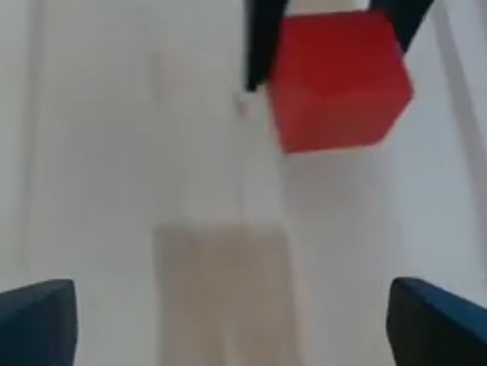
> How far into the scene is the red block, counting from the camera?
(1) 5.5 centimeters (2) 10.0 centimeters (3) 18.2 centimeters (4) 3.0 centimeters
3
> How far should the jaws open to grab the red block?
(1) 2.3 centimeters (2) 3.9 centimeters (3) 1.4 centimeters
2
